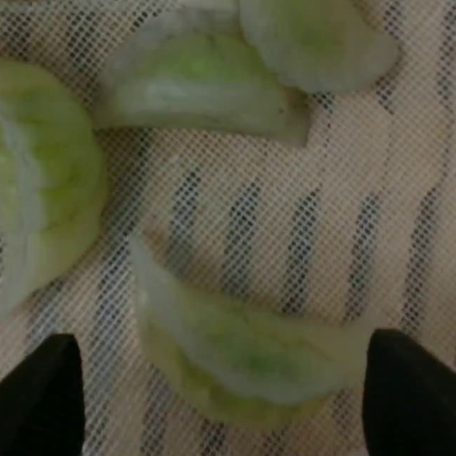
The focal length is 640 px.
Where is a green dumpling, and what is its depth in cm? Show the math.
Pixel: (241, 365)
Endpoints: (135, 311), (348, 388)
Span in the image = sqrt((348 - 135)^2 + (388 - 311)^2) = 226 px
Real span ≈ 5.2 cm
Distance from the camera = focal length * real span / span in the image = 640 * 5.2 / 226 = 14.7 cm
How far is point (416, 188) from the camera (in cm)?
15.1
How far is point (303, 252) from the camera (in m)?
0.149
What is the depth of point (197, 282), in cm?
14.7
